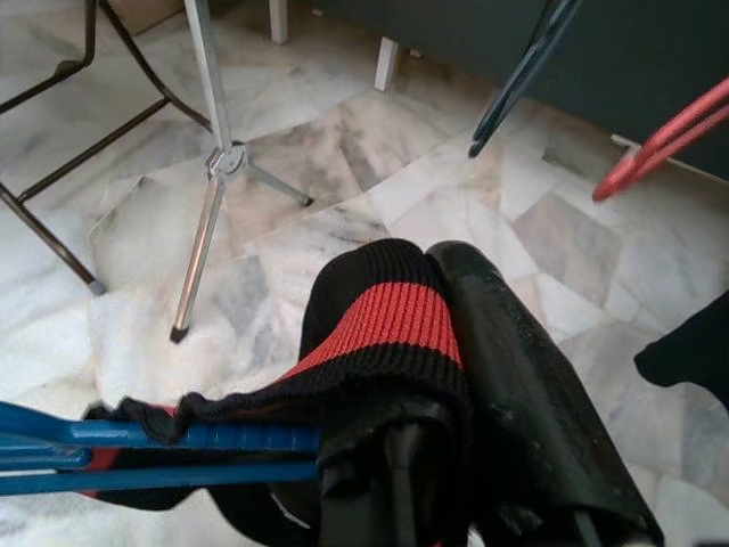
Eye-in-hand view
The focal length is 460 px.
Say how far the surface at [542, 174] is from the surface at [542, 268]. (Unit: inches) A rough figure will do. Tell me briefly. Measured in 3D, the distance from the surface at [542, 174] to the surface at [542, 268] is 13 inches.
What distance is the surface at [191, 170] from the camera at? (Unit: inches) A rough figure will do. Tell me briefly. The z-distance from the camera to the surface at [191, 170] is 46 inches.
So how far is the surface at [191, 170] from the surface at [295, 260]? (Unit: inches) A rough figure will do. Tell me briefly. The 3D distance between the surface at [191, 170] and the surface at [295, 260] comes to 15 inches.
distance camera the surface at [635, 278]
(Unit: inches) A rough figure will do. Tell me briefly. In this image, the depth of the surface at [635, 278] is roughly 44 inches.
How far away does the surface at [542, 174] sit from the point where this was shot? (Unit: inches) A rough figure will do. Tell me briefly. The distance from the camera to the surface at [542, 174] is 51 inches.
What's the depth of the surface at [542, 268] in this frame? (Unit: inches) A rough figure will do. Tell me briefly. The camera sees the surface at [542, 268] at a depth of 44 inches.
